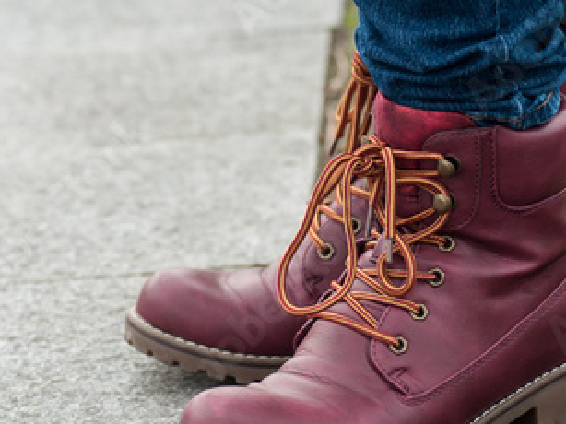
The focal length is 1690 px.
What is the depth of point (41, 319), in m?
1.13
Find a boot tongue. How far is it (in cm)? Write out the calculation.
Position in the image: (412, 124)
Edge pixels: (375, 122), (474, 126)
Size in the image = sqrt((474 - 375)^2 + (126 - 122)^2) = 99 px
True size: about 5.4 cm
Distance = focal length * true size / size in the image = 1690 * 5.4 / 99 = 92.2 cm
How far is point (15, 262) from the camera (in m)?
1.23
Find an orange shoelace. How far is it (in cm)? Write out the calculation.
Position in the image: (380, 242)
Edge pixels: (349, 325), (402, 152)
Size in the image = sqrt((402 - 349)^2 + (325 - 152)^2) = 181 px
True size: about 10.0 cm
Distance = focal length * true size / size in the image = 1690 * 10.0 / 181 = 93.4 cm
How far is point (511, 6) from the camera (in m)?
0.89
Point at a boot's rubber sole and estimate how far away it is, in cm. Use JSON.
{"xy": [271, 364], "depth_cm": 101.2}
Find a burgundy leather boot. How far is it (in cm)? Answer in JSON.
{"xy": [251, 299], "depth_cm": 101.5}
